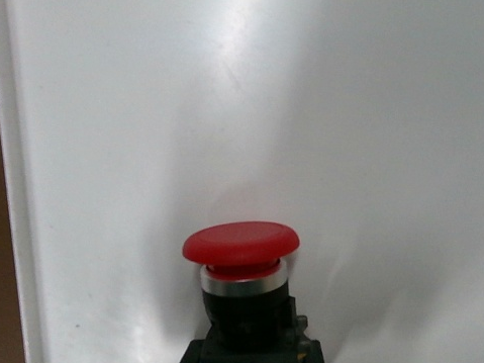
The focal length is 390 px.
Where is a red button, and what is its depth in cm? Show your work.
Pixel: (243, 249)
Endpoints: (183, 254), (298, 245)
Apparent span = sqrt((298 - 183)**2 + (254 - 245)**2) = 115 px
Actual span ~ 4.2 cm
Distance from the camera = focal length * actual span / apparent span = 390 * 4.2 / 115 = 14.2 cm
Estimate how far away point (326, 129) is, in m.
0.164
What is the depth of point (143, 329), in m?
0.177
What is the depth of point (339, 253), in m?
0.175
